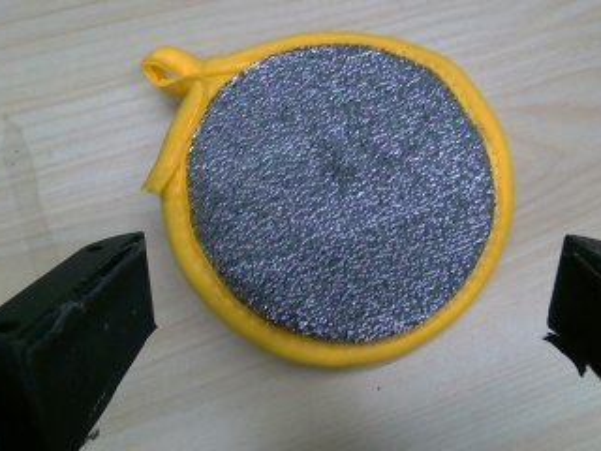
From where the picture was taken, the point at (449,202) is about 141 mm away.
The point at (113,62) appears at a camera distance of 175 mm.
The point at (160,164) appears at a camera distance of 143 mm.
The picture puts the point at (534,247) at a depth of 169 mm.
